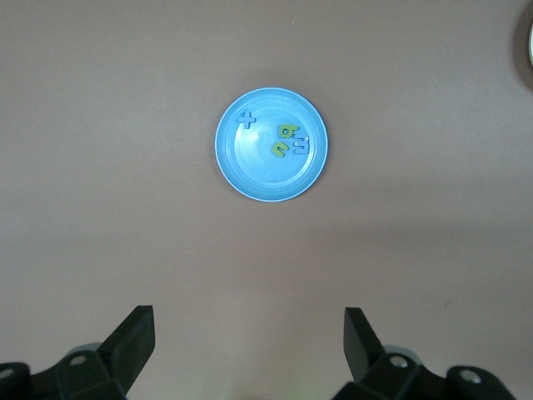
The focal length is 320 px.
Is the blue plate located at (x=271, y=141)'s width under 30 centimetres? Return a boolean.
True
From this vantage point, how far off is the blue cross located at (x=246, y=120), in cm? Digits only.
58.0
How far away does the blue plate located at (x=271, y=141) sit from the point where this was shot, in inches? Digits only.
23.1
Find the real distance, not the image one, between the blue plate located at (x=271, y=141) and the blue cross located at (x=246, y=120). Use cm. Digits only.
5.7
